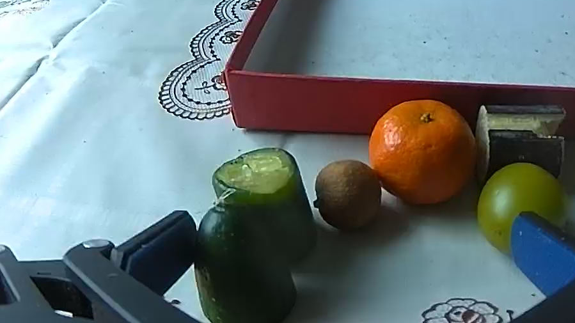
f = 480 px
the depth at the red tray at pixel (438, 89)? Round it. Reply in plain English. The z-distance from the camera to the red tray at pixel (438, 89) is 20 cm.
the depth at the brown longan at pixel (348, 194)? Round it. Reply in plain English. The z-distance from the camera to the brown longan at pixel (348, 194) is 17 cm.
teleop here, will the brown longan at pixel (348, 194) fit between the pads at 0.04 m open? Yep.
